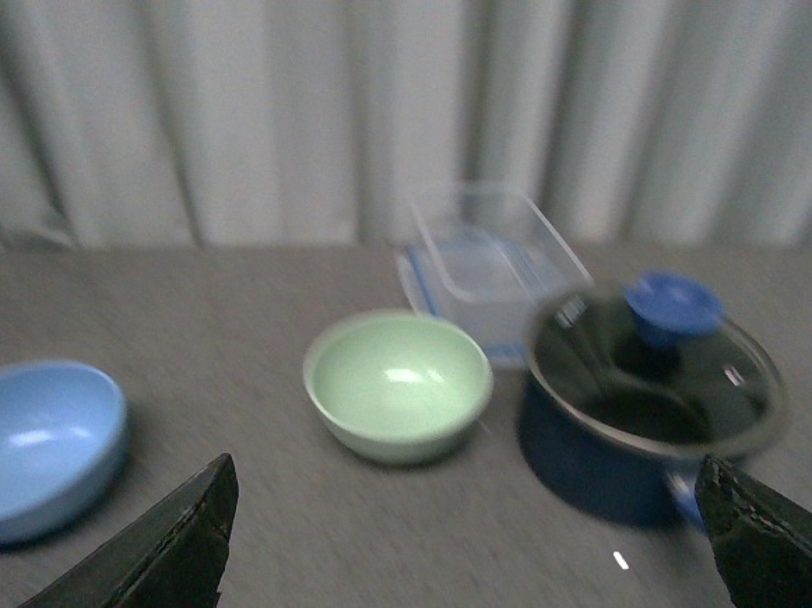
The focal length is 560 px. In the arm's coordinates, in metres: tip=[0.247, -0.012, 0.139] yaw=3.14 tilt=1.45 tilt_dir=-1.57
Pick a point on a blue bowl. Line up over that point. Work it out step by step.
Blue bowl: pixel (44, 422)
Where the gripper would land: below the picture
Gap right in the picture ≈ -0.287 m
Gap up in the picture ≈ 0.231 m
Picture right, in the arm's axes = (cos(yaw), sin(yaw)) = (cos(3.14), sin(3.14)) = (-1.000, 0.002)
Picture up, in the arm's axes = (-sin(yaw), cos(yaw)) = (-0.002, -1.000)
Move = gap right × picture right + gap up × picture up = -0.287 × (-1.000, 0.002) + 0.231 × (-0.002, -1.000) = (0.287, -0.232) m
Target = tip + move = (0.247, -0.012) + (0.287, -0.232) = (0.534, -0.244) m
Distance to move = √(0.287² + (-0.232)²) = 0.369 m
Already lined up (within 0.02 m)? 0.369 ≥ 0.02, so no
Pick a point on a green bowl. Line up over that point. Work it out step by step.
Green bowl: pixel (399, 380)
Where the gripper would land: below the picture
Gap right in the picture ≈ -0.018 m
Gap up in the picture ≈ 0.291 m
Picture right, in the arm's axes = (cos(yaw), sin(yaw)) = (cos(3.14), sin(3.14)) = (-1.000, 0.002)
Picture up, in the arm's axes = (-sin(yaw), cos(yaw)) = (-0.002, -1.000)
Move = gap right × picture right + gap up × picture up = -0.018 × (-1.000, 0.002) + 0.291 × (-0.002, -1.000) = (0.017, -0.291) m
Target = tip + move = (0.247, -0.012) + (0.017, -0.291) = (0.264, -0.303) m
Distance to move = √(0.017² + (-0.291)²) = 0.291 m
Already lined up (within 0.02 m)? 0.291 ≥ 0.02, so no
